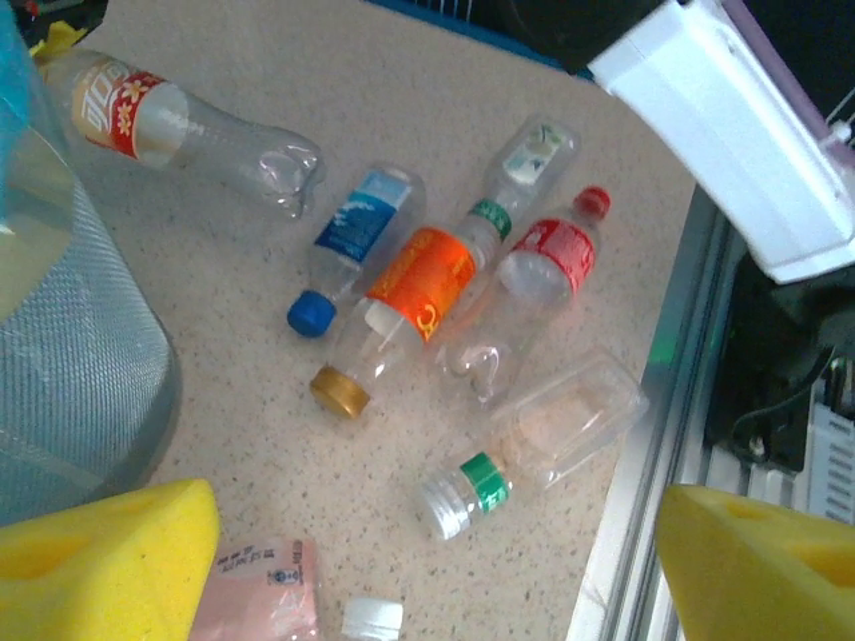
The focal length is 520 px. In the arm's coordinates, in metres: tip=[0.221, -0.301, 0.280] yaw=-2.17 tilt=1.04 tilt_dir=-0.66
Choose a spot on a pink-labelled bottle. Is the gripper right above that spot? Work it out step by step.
Pink-labelled bottle: pixel (261, 588)
Where the gripper would land: (393, 599)
Offset right in the image ≈ -0.068 m
Offset up in the image ≈ 0.002 m
Image right, in the arm's axes = (cos(yaw), sin(yaw)) = (cos(-2.17), sin(-2.17)) = (-0.564, -0.826)
Image up, in the arm's axes = (-sin(yaw), cos(yaw)) = (0.826, -0.564)
Move = offset right × image right + offset up × image up = -0.068 × (-0.564, -0.826) + 0.002 × (0.826, -0.564) = (0.040, 0.055) m
Goal = tip + move = (0.221, -0.301) + (0.040, 0.055) = (0.261, -0.246) m
Distance to move = √(0.040² + 0.055²) = 0.068 m
Lined up (within 0.02 m)? 0.068 ≥ 0.02, so no
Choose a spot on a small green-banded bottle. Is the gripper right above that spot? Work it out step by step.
Small green-banded bottle: pixel (524, 163)
Where the gripper would land: (393, 599)
Offset right in the image ≈ 0.094 m
Offset up in the image ≈ 0.326 m
Image right, in the arm's axes = (cos(yaw), sin(yaw)) = (cos(-2.17), sin(-2.17)) = (-0.564, -0.826)
Image up, in the arm's axes = (-sin(yaw), cos(yaw)) = (0.826, -0.564)
Move = offset right × image right + offset up × image up = 0.094 × (-0.564, -0.826) + 0.326 × (0.826, -0.564) = (0.216, -0.262) m
Goal = tip + move = (0.221, -0.301) + (0.216, -0.262) = (0.437, -0.563) m
Distance to move = √(0.216² + (-0.262)²) = 0.340 m
Lined up (within 0.02 m)? 0.340 ≥ 0.02, so no
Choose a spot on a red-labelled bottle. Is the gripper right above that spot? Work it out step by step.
Red-labelled bottle: pixel (545, 261)
Where the gripper would land: (393, 599)
Offset right in the image ≈ 0.102 m
Offset up in the image ≈ 0.225 m
Image right, in the arm's axes = (cos(yaw), sin(yaw)) = (cos(-2.17), sin(-2.17)) = (-0.564, -0.826)
Image up, in the arm's axes = (-sin(yaw), cos(yaw)) = (0.826, -0.564)
Move = offset right × image right + offset up × image up = 0.102 × (-0.564, -0.826) + 0.225 × (0.826, -0.564) = (0.128, -0.211) m
Goal = tip + move = (0.221, -0.301) + (0.128, -0.211) = (0.349, -0.512) m
Distance to move = √(0.128² + (-0.211)²) = 0.247 m
Lined up (within 0.02 m)? 0.247 ≥ 0.02, so no
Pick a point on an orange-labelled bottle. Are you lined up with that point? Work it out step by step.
Orange-labelled bottle: pixel (425, 278)
Where the gripper would land: (393, 599)
Offset right in the image ≈ 0.012 m
Offset up in the image ≈ 0.202 m
Image right, in the arm's axes = (cos(yaw), sin(yaw)) = (cos(-2.17), sin(-2.17)) = (-0.564, -0.826)
Image up, in the arm's axes = (-sin(yaw), cos(yaw)) = (0.826, -0.564)
Move = offset right × image right + offset up × image up = 0.012 × (-0.564, -0.826) + 0.202 × (0.826, -0.564) = (0.160, -0.124) m
Goal = tip + move = (0.221, -0.301) + (0.160, -0.124) = (0.381, -0.425) m
Distance to move = √(0.160² + (-0.124)²) = 0.202 m
Lined up (within 0.02 m)? 0.202 ≥ 0.02, so no
